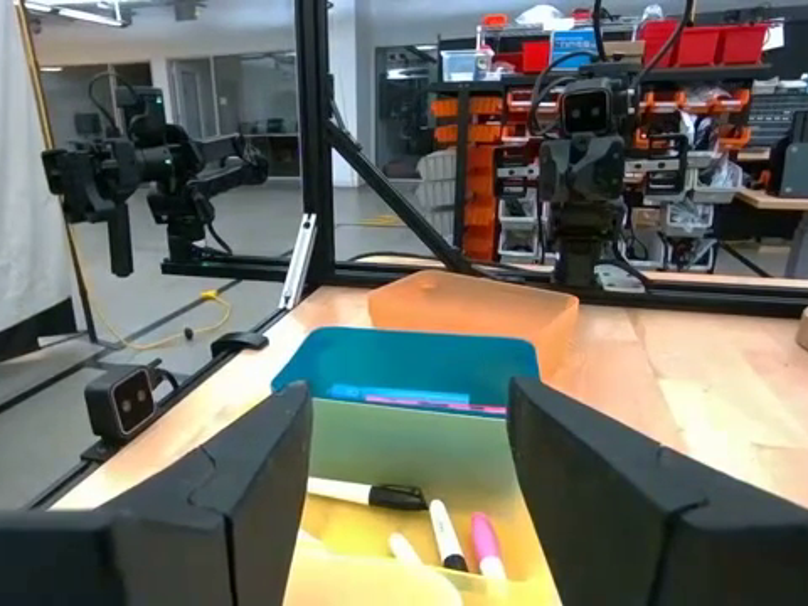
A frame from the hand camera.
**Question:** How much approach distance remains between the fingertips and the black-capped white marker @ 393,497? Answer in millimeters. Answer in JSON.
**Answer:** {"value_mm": 179}

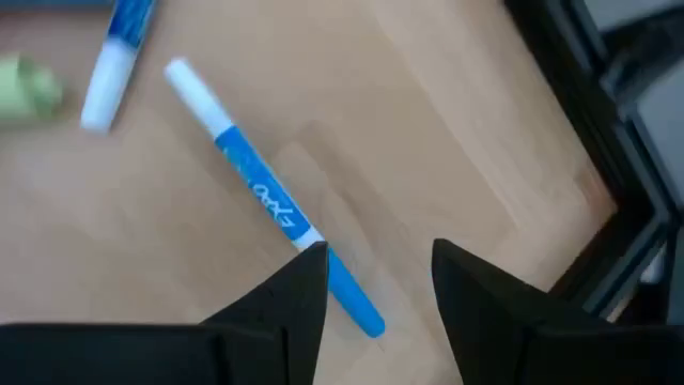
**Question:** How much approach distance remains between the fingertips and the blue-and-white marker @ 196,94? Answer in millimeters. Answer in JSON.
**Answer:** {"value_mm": 30}

